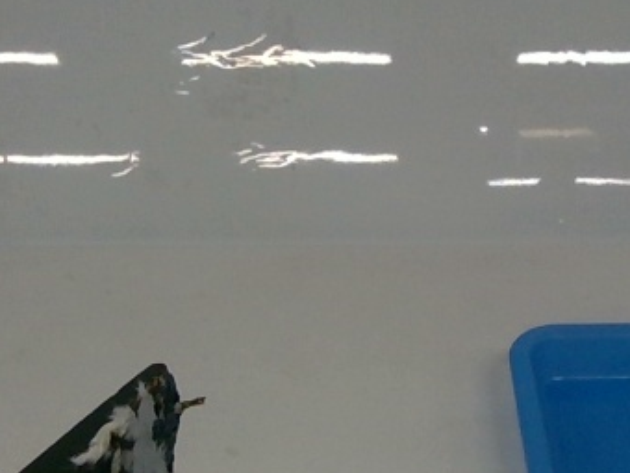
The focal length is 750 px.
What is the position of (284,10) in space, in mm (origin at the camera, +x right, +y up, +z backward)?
(-26, 199, -660)

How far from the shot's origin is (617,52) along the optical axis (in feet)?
2.043

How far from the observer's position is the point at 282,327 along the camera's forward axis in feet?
1.875

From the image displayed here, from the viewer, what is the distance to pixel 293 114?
0.673 m

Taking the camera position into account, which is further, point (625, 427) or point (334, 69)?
point (334, 69)

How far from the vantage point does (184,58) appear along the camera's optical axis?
680 mm

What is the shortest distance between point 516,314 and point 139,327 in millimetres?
285

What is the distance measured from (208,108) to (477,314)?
30.4 centimetres

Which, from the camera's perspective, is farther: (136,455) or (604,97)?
(604,97)

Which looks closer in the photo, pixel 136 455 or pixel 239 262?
pixel 136 455

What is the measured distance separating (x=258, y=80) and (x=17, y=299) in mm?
267

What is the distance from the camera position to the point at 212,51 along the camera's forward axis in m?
0.675

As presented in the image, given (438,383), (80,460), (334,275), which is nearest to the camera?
(80,460)

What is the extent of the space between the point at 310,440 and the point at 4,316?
0.286m

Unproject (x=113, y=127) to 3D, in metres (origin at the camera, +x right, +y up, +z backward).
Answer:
(-0.177, 0.098, -0.697)

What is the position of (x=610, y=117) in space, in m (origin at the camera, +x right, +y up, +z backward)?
(0.262, 0.106, -0.632)

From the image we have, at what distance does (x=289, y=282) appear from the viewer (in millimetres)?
625

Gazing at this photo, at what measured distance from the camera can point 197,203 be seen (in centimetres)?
69.6

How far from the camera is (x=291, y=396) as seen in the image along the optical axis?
50.5cm

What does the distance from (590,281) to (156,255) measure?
37.4cm

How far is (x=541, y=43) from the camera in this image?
2.070 feet

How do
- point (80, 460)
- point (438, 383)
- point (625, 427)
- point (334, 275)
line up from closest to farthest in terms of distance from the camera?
point (80, 460) < point (625, 427) < point (438, 383) < point (334, 275)

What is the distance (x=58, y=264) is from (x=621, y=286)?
0.476 m
